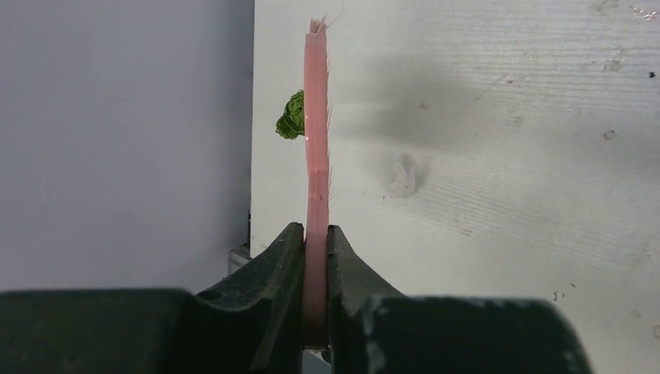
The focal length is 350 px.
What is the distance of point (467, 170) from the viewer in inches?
11.83

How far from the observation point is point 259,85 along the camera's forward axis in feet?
1.420

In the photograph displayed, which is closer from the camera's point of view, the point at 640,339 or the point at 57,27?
the point at 640,339

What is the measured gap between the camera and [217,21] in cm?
42.5

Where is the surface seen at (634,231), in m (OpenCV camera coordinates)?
(0.213, 0.031, 0.240)

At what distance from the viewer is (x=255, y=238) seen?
0.496 metres

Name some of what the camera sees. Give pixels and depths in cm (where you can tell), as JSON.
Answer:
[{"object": "green paper scrap", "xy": [289, 116]}, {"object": "white scrap", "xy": [404, 173], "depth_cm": 33.6}, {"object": "pink hand brush", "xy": [316, 131], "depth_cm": 14.6}]

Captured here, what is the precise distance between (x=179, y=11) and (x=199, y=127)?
0.133 metres

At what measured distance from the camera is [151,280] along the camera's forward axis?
44.2cm

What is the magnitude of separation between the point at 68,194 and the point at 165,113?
0.433 feet

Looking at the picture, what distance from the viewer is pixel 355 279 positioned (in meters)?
0.087

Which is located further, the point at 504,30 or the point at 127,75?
the point at 127,75

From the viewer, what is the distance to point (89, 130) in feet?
1.132

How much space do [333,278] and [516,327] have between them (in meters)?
0.064

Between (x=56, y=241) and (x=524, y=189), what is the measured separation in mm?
444

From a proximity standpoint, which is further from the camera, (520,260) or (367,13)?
(367,13)

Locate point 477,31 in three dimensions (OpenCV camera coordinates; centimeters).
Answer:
(11.7, -12.4, 27.6)

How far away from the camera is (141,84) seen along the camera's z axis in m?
0.373
